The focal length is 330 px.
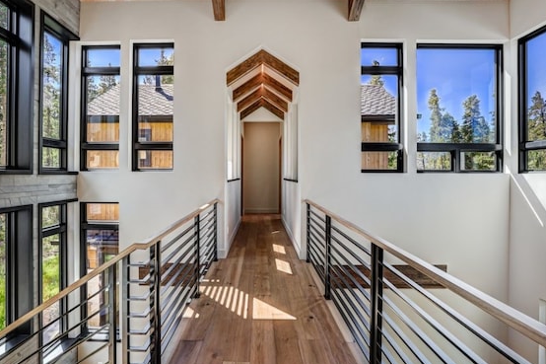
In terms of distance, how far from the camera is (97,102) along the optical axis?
493 centimetres

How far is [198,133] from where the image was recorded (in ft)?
15.8

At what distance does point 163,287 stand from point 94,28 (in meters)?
3.90

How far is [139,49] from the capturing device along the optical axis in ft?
16.1

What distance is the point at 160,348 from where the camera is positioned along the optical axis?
2.11 m

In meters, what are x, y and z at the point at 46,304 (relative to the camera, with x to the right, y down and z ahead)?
(-0.97, 0.52, 1.37)

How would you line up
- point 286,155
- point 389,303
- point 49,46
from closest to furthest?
point 389,303 < point 49,46 < point 286,155

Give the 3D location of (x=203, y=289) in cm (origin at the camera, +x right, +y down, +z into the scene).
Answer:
(-76, 117, 355)

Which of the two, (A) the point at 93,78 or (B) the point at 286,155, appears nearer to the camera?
(A) the point at 93,78

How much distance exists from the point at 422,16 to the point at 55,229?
6.10 m

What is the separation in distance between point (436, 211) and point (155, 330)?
4268 mm

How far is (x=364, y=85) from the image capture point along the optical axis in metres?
4.99

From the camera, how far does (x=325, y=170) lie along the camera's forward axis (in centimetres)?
484

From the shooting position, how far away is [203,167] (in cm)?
482

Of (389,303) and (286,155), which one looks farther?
(286,155)

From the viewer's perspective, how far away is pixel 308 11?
15.7 feet

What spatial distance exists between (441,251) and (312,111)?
2.78m

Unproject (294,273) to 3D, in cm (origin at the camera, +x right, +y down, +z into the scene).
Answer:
(26, 115, 413)

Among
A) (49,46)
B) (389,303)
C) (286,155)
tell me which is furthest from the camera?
(286,155)

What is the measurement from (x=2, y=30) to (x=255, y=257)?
418 cm

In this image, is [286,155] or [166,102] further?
[286,155]

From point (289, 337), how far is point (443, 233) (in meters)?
3.34

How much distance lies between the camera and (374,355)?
6.74 ft
